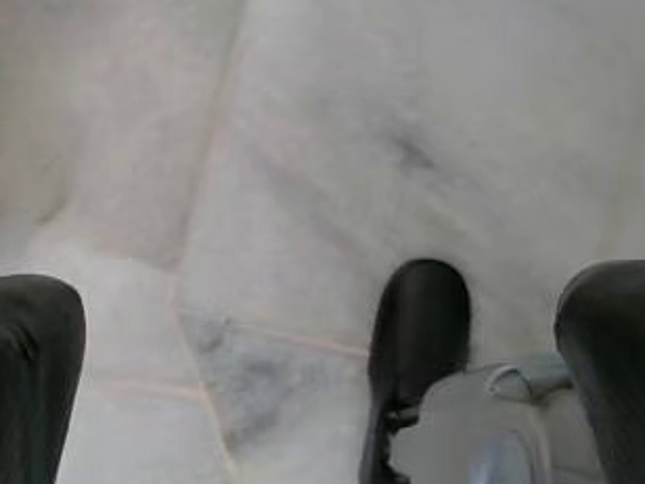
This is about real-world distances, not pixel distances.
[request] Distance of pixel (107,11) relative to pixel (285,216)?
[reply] About 21 cm
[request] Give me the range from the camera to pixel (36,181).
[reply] About 64 cm
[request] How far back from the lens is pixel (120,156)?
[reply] About 65 cm
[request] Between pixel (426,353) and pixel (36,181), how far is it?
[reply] About 32 cm
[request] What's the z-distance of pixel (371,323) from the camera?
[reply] About 65 cm
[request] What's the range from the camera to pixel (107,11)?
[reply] About 65 cm
